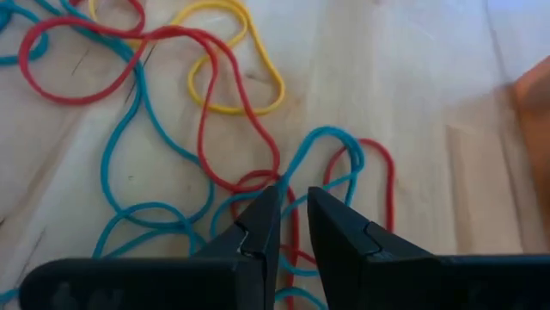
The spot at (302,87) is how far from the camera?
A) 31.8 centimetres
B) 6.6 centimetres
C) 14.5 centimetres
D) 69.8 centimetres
C)
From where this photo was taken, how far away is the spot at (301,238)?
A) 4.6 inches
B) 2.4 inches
A)
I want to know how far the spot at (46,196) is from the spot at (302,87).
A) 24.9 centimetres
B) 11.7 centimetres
B)
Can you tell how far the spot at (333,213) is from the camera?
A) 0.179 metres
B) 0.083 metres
B)
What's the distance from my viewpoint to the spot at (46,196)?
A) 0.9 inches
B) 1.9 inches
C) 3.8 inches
C)
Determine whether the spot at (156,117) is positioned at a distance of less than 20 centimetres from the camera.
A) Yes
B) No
A)
